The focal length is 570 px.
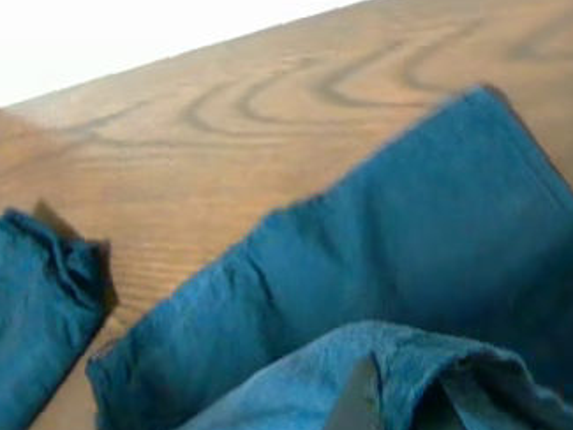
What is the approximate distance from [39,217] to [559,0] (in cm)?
68.8

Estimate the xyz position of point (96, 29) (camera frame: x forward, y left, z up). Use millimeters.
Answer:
(746, 229, 230)

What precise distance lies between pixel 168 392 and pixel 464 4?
1.437 ft

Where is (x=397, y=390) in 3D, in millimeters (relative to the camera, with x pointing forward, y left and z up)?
(78, -15, -24)

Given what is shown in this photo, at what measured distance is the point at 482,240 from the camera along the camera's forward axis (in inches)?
15.74

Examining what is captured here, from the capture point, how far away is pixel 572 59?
1.311 ft

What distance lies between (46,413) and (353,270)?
1.280 feet

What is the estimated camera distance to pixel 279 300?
0.501 metres

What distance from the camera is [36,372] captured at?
642 millimetres

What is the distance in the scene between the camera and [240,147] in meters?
0.609

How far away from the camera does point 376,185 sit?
0.479 m

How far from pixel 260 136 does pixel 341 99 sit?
3.93 inches

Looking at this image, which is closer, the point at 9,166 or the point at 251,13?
the point at 251,13

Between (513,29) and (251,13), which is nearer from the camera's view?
(513,29)

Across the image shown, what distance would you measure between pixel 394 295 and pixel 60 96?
26.62 inches

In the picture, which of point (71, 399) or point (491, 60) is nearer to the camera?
point (491, 60)

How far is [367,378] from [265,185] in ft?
1.599

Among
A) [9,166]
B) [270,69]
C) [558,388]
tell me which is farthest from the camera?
[9,166]

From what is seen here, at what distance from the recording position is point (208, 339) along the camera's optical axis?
53.4cm

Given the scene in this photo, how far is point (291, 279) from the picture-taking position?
50.0 centimetres

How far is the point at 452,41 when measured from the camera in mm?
480

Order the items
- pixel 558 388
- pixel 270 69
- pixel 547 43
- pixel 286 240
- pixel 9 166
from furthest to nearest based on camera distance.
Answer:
pixel 9 166, pixel 270 69, pixel 286 240, pixel 547 43, pixel 558 388

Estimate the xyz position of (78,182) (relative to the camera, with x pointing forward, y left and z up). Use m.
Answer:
(0.788, 0.259, 0.043)
